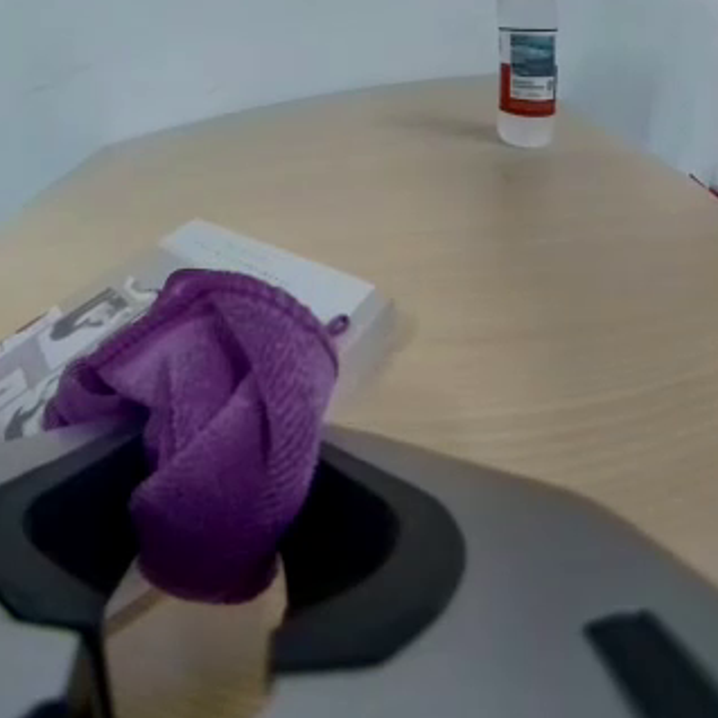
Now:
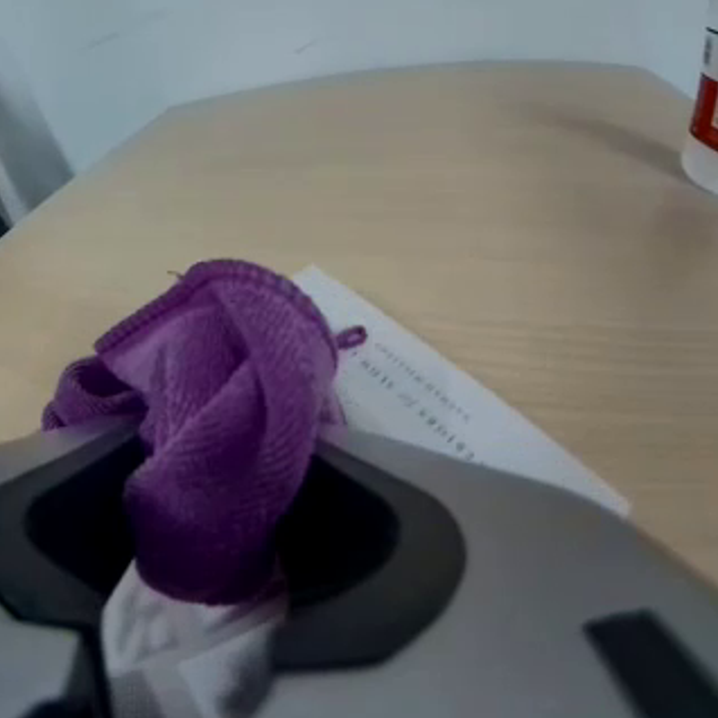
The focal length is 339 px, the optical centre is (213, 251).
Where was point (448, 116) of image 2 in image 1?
[315, 132]
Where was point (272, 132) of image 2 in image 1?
[181, 158]
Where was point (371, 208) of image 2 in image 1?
[245, 196]
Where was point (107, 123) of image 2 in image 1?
[42, 165]
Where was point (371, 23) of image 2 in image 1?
[263, 67]
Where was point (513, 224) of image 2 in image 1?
[343, 190]
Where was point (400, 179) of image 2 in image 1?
[269, 176]
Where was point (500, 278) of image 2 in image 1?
[326, 221]
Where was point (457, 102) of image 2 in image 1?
[325, 121]
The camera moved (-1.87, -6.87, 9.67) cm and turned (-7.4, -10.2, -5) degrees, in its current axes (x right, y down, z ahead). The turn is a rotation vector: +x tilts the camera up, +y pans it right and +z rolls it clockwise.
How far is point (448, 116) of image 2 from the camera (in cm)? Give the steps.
Same point in image 1: (315, 132)
Lens distortion: too large to triangulate
Estimated depth ≈ 34.7 cm
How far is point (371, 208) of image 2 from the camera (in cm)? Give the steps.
Same point in image 1: (245, 196)
Lens distortion: too large to triangulate
Estimated depth ≈ 26.1 cm
